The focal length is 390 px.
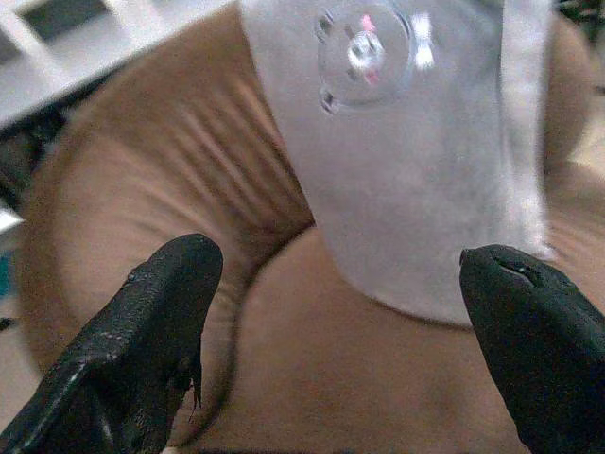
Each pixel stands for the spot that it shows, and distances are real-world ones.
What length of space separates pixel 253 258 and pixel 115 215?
0.820 feet

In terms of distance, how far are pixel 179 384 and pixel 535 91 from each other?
50.4cm

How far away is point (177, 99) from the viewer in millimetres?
595

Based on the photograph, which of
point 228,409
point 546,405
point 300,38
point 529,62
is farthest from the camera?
point 228,409

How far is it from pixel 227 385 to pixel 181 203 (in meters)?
0.281

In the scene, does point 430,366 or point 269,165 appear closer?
point 430,366

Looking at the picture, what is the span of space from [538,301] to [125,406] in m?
0.074

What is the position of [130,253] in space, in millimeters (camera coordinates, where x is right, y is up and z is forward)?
(-237, -35, 511)

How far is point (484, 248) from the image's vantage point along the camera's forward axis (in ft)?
0.304

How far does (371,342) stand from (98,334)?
1.607ft

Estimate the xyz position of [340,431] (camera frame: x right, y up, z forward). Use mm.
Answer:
(38, -243, 459)

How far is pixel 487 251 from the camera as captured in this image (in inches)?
3.57

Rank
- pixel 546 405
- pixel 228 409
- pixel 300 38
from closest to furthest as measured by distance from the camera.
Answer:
pixel 546 405
pixel 300 38
pixel 228 409

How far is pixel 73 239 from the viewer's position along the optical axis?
0.478m

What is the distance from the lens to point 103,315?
6.4 cm

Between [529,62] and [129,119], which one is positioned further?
[129,119]

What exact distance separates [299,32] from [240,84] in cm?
31.8

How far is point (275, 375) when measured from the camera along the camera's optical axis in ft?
1.785

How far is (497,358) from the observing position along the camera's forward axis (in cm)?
8.5

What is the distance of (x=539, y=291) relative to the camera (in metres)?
0.072

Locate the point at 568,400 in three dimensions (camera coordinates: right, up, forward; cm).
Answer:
(4.3, -2.9, 6.4)

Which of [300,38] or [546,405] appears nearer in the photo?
[546,405]

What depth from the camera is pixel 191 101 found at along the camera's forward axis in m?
0.600
